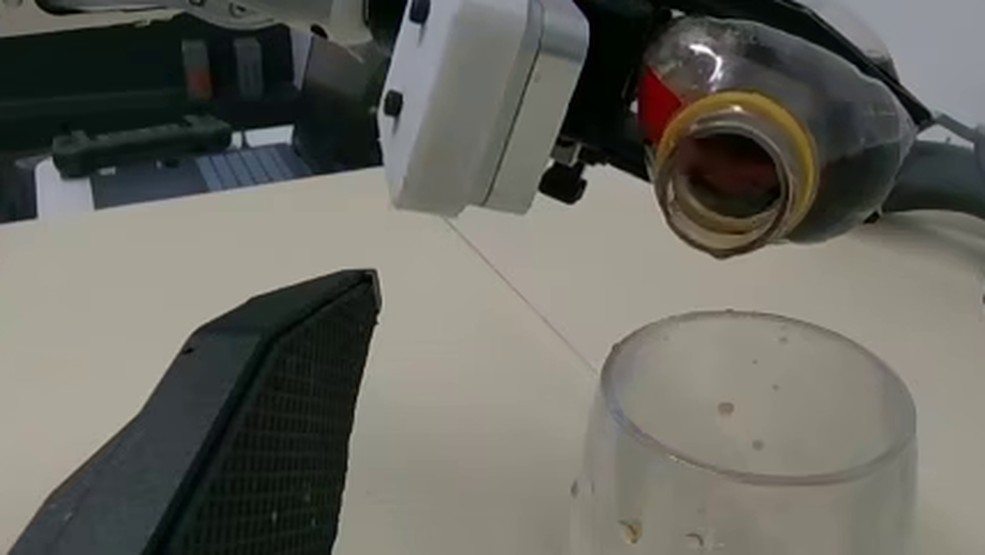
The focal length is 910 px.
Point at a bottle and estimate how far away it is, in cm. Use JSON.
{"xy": [776, 143], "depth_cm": 16.5}
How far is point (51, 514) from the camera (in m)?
0.062
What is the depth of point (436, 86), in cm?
16.6
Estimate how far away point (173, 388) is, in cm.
7.0
